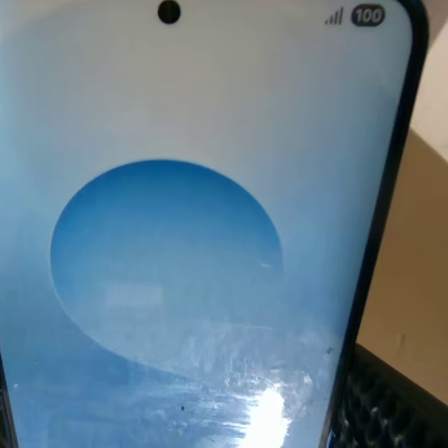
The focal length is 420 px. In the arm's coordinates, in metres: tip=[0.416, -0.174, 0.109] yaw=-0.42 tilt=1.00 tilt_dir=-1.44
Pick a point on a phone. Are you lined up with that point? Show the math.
Phone: at (178, 115)
Where the gripper would land if lowered straight down: (167, 363)
Error right in the picture ~ 0.025 m
Error up in the picture ~ 0.043 m
Picture right, in the arm's axes = (cos(yaw), sin(yaw)) = (cos(-0.42), sin(-0.42)) = (0.913, -0.408)
Picture up, in the arm's axes = (-sin(yaw), cos(yaw)) = (0.408, 0.913)
Move = error right * picture right + error up * picture up = 0.025 * (0.913, -0.408) + 0.043 * (0.408, 0.913) = (0.040, 0.029) m
Goal = tip + move = (0.416, -0.174) + (0.040, 0.029) = (0.456, -0.145) m
Length of the move = sqrt(0.040**2 + 0.029**2) = 0.049 m
Lined up (within 0.02 m)? 0.049 >= 0.02, so no
